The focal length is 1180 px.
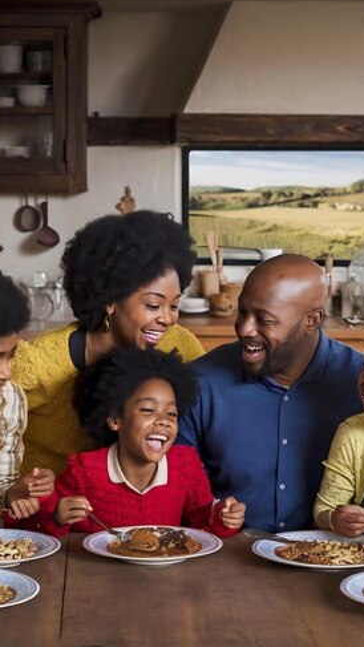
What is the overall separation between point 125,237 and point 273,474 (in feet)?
2.23

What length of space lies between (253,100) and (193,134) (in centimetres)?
33

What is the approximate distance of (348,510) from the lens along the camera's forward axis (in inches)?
87.0

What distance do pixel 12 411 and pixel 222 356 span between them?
21.1 inches

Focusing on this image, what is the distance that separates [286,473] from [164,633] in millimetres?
1079

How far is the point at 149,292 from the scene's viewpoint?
2.83 meters

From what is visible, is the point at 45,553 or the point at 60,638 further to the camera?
the point at 45,553

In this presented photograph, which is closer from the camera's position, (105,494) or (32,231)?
(105,494)

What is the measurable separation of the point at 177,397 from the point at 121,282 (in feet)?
1.15

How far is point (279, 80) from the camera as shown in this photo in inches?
211

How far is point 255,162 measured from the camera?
5701 millimetres

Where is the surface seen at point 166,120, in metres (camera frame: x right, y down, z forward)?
(-0.07, -0.96, 5.56)

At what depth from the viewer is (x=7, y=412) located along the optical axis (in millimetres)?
2762

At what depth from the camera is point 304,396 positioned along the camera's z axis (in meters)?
2.80

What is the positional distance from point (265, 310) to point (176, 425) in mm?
372

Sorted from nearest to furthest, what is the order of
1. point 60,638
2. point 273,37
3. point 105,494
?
point 60,638 < point 105,494 < point 273,37

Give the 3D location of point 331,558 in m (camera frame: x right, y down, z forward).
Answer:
(0.26, 0.41, 2.05)

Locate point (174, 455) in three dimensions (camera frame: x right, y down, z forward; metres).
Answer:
(-0.02, 0.29, 2.63)

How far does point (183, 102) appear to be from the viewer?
5.66m

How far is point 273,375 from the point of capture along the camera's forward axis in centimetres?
281

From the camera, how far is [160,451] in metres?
2.52

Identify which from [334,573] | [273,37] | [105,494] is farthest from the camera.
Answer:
[273,37]

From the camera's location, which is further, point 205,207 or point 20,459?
point 205,207
